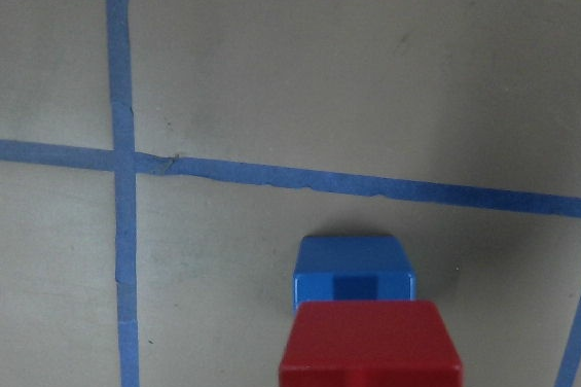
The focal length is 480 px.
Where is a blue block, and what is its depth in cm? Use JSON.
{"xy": [339, 268], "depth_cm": 19.5}
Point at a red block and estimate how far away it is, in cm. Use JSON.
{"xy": [371, 368], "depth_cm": 12.5}
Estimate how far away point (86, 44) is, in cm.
20.7
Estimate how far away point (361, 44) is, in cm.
20.8
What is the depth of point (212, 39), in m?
0.207
